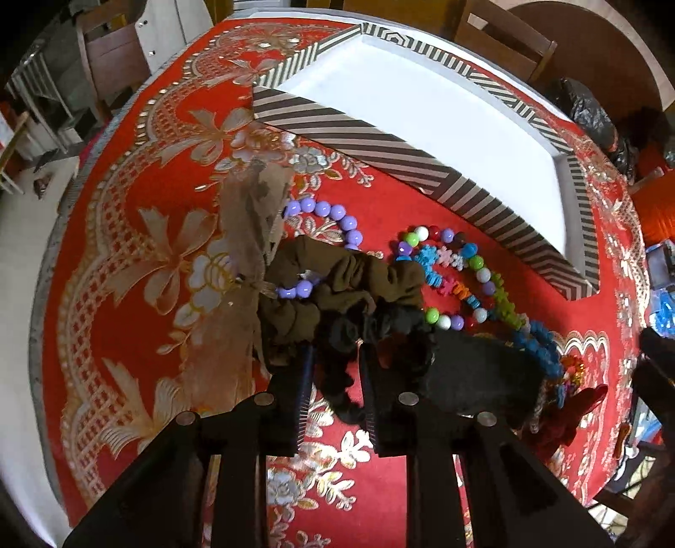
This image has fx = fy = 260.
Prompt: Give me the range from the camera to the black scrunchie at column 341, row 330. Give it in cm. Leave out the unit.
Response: 11.3

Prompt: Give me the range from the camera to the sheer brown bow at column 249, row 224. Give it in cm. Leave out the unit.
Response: 10.4

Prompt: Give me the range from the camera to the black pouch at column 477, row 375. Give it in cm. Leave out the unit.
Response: 11.8

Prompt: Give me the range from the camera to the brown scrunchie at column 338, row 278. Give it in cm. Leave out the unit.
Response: 11.8

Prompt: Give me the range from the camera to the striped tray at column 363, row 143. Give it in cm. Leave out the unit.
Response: 15.2

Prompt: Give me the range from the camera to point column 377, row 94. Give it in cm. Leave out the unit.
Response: 19.5

